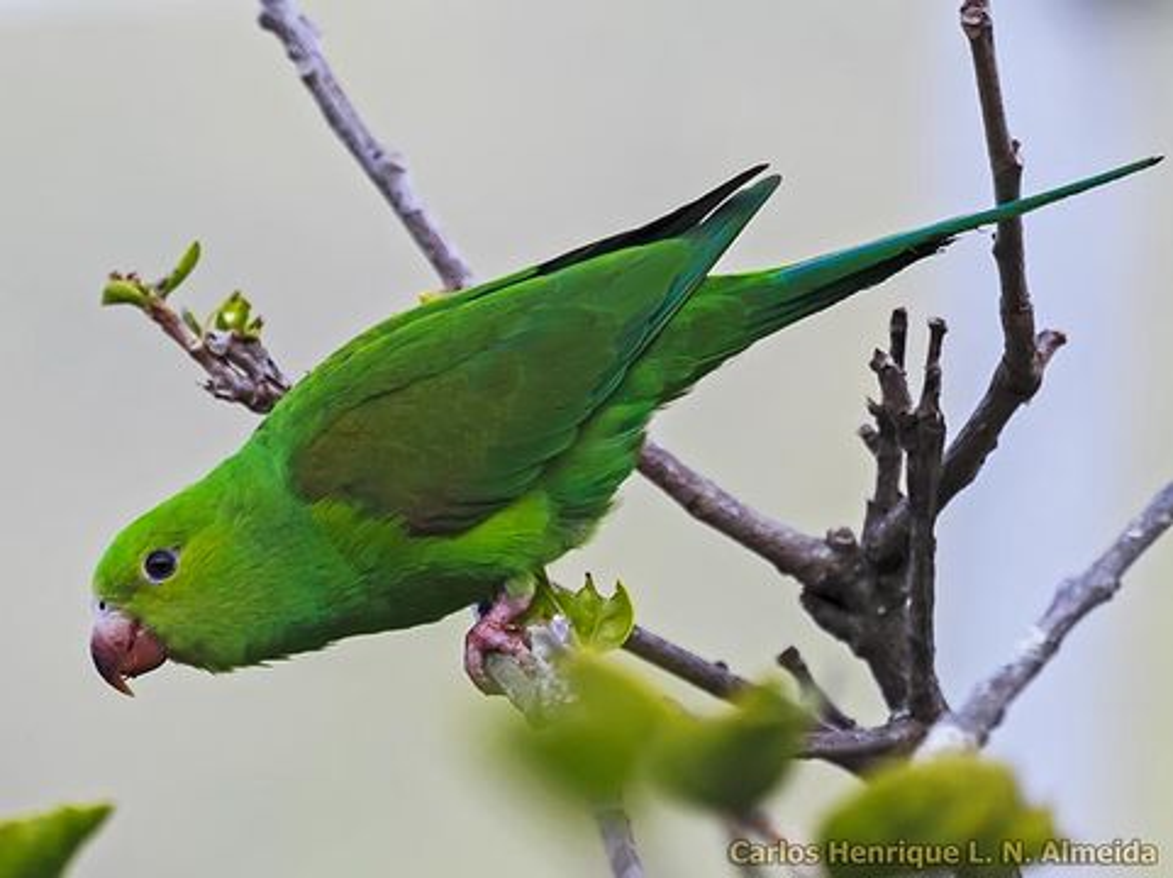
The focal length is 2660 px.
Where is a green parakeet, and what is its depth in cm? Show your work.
Pixel: (464, 437)
Endpoints: (91, 649), (1152, 159)
Apparent span = sqrt((1152 - 91)**2 + (649 - 159)**2) = 1169 px
Actual span ~ 25.4 cm
Distance = focal length * actual span / apparent span = 2660 * 25.4 / 1169 = 57.8 cm
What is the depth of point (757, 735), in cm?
28.2
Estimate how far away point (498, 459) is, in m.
0.58
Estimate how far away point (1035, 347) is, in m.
0.47
